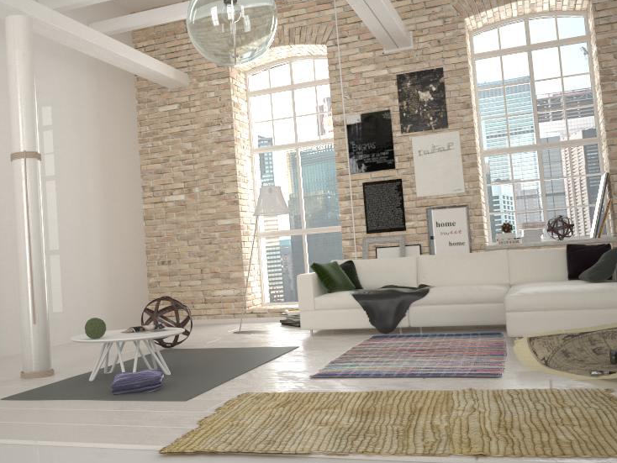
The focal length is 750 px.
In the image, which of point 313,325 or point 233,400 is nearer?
point 233,400

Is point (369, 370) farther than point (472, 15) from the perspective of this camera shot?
No

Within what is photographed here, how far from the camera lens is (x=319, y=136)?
11037mm

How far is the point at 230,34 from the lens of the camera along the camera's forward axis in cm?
386

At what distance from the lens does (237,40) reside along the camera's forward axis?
3880 mm

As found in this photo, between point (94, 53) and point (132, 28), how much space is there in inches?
49.5

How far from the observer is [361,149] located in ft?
33.3

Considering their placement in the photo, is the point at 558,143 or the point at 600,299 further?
the point at 558,143

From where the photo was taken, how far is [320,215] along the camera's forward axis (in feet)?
36.2

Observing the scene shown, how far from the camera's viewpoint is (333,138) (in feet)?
36.0

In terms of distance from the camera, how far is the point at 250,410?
168 inches

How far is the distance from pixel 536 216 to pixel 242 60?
23.2 feet

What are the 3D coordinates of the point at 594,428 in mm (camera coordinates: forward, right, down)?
(3557, 1248, 872)

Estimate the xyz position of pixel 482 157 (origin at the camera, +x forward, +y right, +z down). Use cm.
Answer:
(1038, 227, -99)

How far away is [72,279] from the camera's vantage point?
913 cm

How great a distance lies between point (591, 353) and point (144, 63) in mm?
6455

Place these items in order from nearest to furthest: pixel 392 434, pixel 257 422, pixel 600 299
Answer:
pixel 392 434
pixel 257 422
pixel 600 299

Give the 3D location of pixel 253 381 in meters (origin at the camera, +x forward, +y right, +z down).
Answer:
(5.35, -0.39, 1.06)

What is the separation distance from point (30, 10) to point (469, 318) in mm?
5353

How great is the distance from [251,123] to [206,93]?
35.0 inches

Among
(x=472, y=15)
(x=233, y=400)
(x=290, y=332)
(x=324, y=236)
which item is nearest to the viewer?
(x=233, y=400)

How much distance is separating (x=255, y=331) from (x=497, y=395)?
4944 millimetres

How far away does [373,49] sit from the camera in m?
10.1
